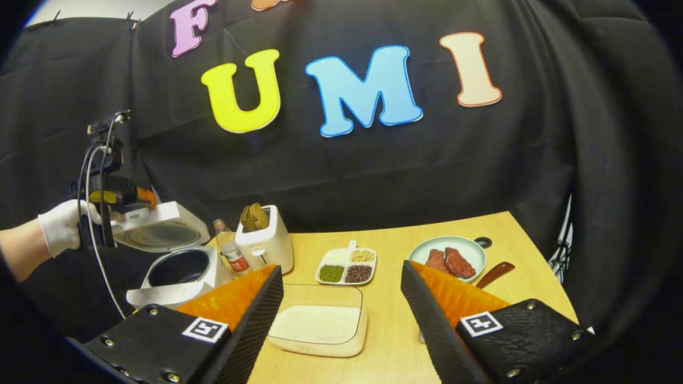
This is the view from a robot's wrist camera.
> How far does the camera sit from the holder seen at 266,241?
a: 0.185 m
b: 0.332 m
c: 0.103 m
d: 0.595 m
d: 0.595 m
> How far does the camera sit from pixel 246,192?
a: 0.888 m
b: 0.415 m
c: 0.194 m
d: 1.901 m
a: 0.888 m
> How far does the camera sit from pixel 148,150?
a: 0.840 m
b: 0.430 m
a: 0.840 m
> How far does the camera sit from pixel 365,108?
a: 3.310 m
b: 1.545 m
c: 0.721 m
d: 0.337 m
c: 0.721 m
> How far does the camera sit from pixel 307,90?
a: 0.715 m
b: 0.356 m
a: 0.715 m
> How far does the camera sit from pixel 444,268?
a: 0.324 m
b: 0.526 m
b: 0.526 m
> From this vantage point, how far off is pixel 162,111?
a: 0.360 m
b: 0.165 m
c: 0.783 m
c: 0.783 m
